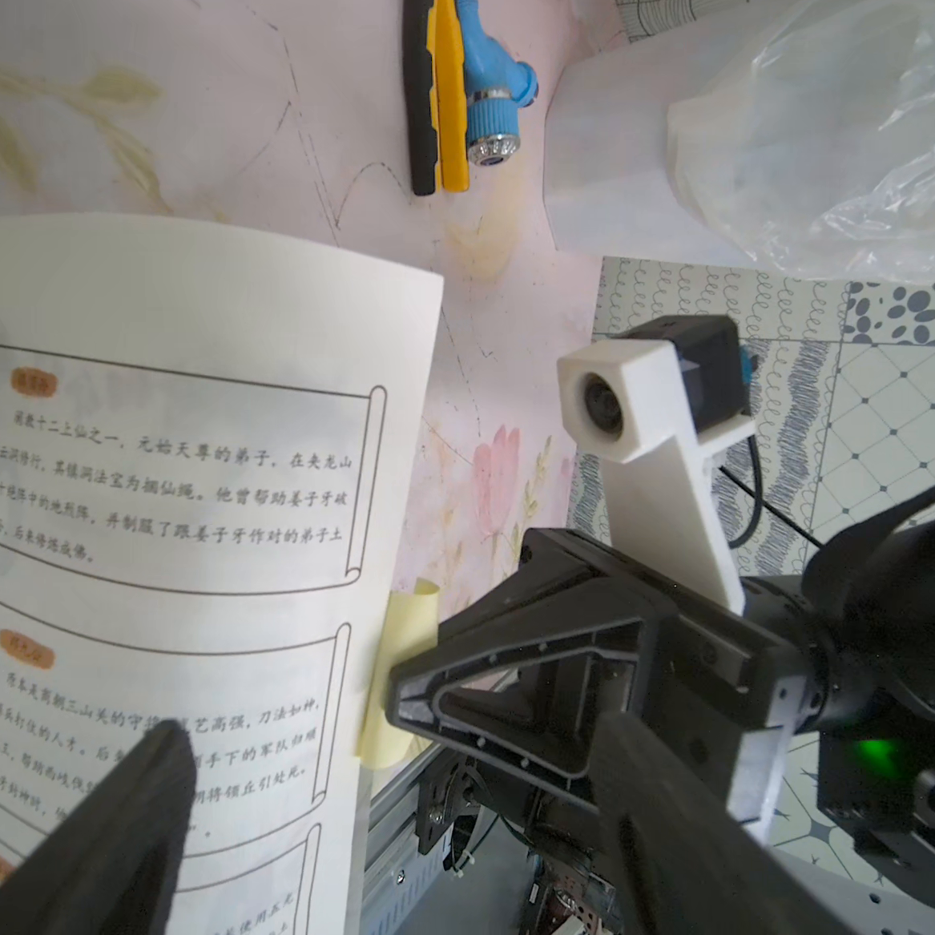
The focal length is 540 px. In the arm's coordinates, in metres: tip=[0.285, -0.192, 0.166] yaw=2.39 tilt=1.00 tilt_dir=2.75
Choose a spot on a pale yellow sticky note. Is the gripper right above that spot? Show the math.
Pale yellow sticky note: pixel (385, 746)
Where the gripper would land: (189, 644)
Error right in the image ≈ 0.051 m
Error up in the image ≈ -0.048 m
Image right, in the arm's axes = (cos(yaw), sin(yaw)) = (cos(2.39), sin(2.39)) = (-0.731, 0.683)
Image up, in the arm's axes = (-sin(yaw), cos(yaw)) = (-0.683, -0.731)
Move = error right × image right + error up × image up = 0.051 × (-0.731, 0.683) + (-0.048) × (-0.683, -0.731) = (-0.004, 0.070) m
Goal = tip + move = (0.285, -0.192) + (-0.004, 0.070) = (0.281, -0.122) m
Length of the move = √((-0.004)² + 0.070²) = 0.070 m
Lined up (within 0.02 m)? 0.070 ≥ 0.02, so no
